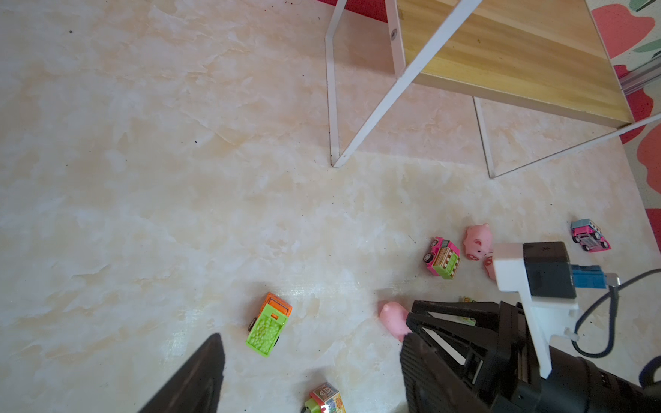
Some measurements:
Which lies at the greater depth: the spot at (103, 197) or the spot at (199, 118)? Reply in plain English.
The spot at (199, 118), by depth.
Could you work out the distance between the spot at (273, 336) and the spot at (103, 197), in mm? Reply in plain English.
Just about 211 millimetres.
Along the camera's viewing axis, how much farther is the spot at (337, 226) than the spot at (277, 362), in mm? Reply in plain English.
Something like 60 millimetres.
